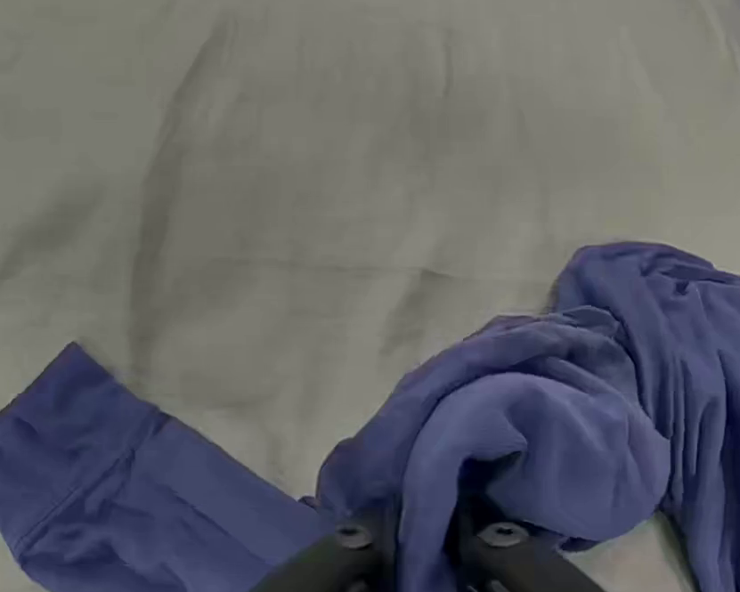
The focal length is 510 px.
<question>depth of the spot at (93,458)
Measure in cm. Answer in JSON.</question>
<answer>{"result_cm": 18.1}</answer>
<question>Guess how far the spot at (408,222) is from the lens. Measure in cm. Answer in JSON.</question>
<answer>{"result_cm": 27.0}</answer>
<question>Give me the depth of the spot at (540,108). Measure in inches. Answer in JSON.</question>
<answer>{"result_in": 13.8}</answer>
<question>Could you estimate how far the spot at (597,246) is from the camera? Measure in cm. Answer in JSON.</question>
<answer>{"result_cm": 29.1}</answer>
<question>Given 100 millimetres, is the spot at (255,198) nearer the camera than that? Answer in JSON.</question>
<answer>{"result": false}</answer>
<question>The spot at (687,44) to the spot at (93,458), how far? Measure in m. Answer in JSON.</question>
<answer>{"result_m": 0.754}</answer>
